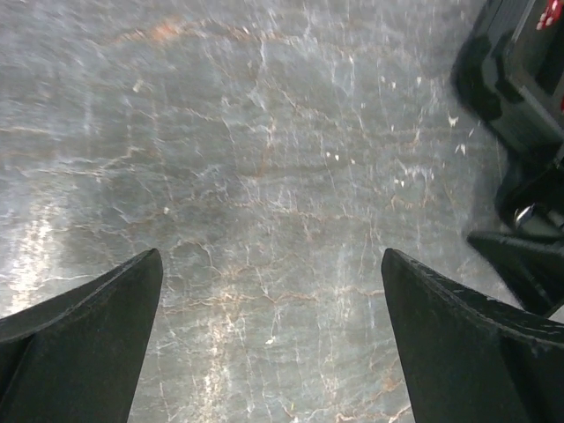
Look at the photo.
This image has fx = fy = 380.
Distance of the surface at (x=144, y=396) from the lens? (Unit: inches) Return JSON.

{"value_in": 8.4}

Give me the depth of the surface at (x=472, y=80). (Unit: inches) Return JSON.

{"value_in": 11.7}

From where this photo was taken, how far away is the surface at (x=183, y=328)? (Unit: inches) Return JSON.

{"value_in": 8.8}

Any idea how far the surface at (x=211, y=219) is from the surface at (x=151, y=139)? (Unit: inches) Return JSON.

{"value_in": 2.3}

Depth to the surface at (x=151, y=139), please. (Unit: inches) Return JSON.

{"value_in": 8.5}

